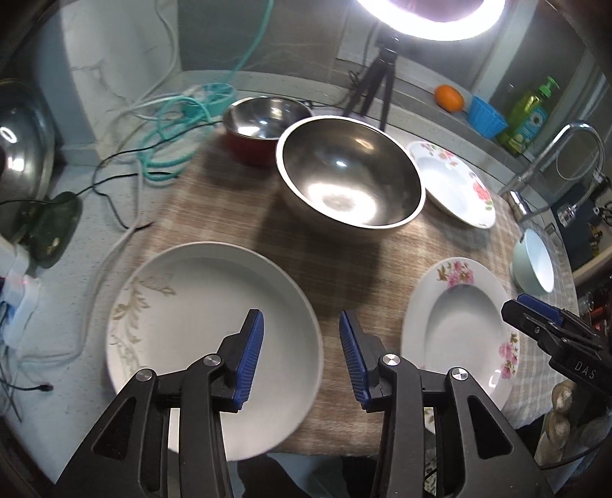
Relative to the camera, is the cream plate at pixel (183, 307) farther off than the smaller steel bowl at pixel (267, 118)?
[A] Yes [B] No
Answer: [B]
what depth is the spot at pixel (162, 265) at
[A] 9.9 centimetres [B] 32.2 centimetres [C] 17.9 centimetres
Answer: [C]
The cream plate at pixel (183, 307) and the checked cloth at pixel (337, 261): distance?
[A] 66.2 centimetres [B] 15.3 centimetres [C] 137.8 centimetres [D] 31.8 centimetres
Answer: [B]
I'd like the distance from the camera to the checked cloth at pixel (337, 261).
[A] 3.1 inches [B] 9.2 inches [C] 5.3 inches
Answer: [B]
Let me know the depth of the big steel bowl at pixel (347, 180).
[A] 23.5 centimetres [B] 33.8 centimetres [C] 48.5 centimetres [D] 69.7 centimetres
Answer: [A]
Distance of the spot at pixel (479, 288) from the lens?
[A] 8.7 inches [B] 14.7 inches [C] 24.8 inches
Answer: [A]
